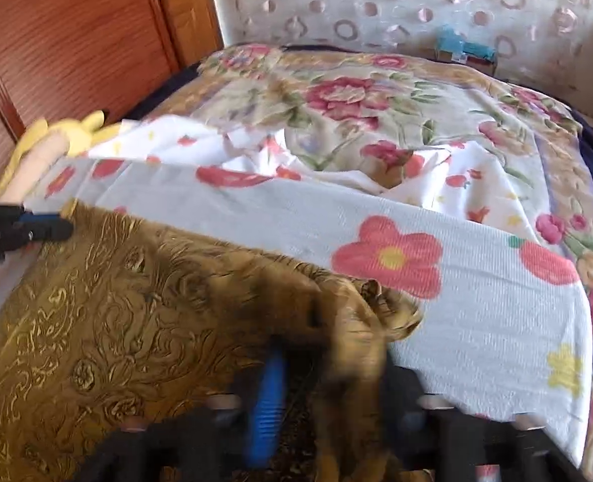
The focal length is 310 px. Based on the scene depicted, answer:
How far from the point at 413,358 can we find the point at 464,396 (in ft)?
0.100

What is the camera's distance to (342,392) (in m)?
0.091

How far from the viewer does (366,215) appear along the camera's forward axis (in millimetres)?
185

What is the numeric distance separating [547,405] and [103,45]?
4.224ft

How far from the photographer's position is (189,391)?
11.8 cm

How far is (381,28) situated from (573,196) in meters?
1.446

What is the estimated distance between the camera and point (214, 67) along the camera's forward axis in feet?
3.442

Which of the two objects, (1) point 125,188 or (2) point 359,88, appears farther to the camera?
(2) point 359,88

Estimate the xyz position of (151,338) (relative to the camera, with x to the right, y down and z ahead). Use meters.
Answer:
(-0.072, 0.046, 0.137)

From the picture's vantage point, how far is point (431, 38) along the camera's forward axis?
1338 mm

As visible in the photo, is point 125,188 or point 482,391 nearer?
point 482,391

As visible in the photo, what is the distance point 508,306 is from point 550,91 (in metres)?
1.835

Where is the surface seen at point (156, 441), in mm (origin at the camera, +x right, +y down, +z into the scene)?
(-34, 46, 57)

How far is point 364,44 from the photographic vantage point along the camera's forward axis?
1546 millimetres

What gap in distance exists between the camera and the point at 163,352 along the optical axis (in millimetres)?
131

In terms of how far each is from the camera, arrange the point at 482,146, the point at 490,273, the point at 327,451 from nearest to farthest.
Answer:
the point at 327,451
the point at 490,273
the point at 482,146

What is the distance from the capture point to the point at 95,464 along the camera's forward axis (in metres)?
0.046
